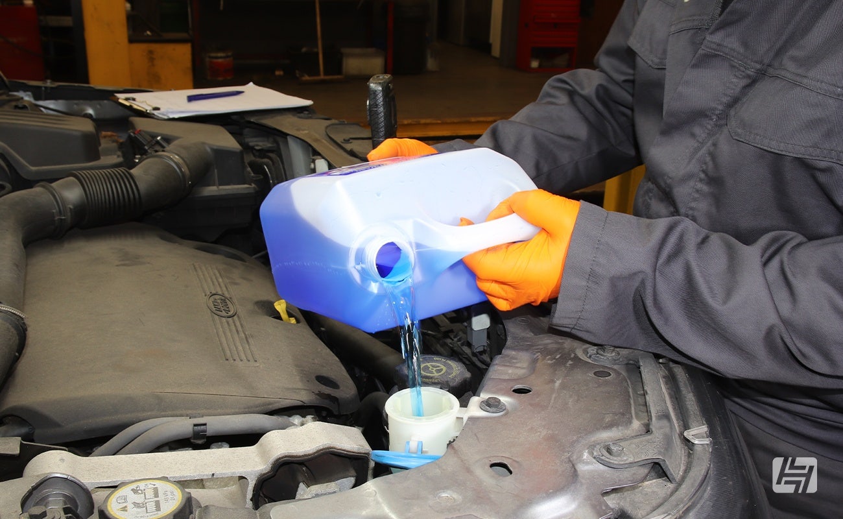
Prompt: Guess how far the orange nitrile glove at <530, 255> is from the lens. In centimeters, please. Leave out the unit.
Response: 102.5

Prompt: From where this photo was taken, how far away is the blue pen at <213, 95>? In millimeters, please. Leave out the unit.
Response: 1725

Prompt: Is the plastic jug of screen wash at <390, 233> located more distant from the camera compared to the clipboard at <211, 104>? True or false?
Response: False

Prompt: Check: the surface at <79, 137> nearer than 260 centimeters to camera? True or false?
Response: True

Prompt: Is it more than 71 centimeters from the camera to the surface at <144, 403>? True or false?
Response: True

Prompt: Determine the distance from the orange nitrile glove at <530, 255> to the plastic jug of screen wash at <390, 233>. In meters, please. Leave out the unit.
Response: 0.134

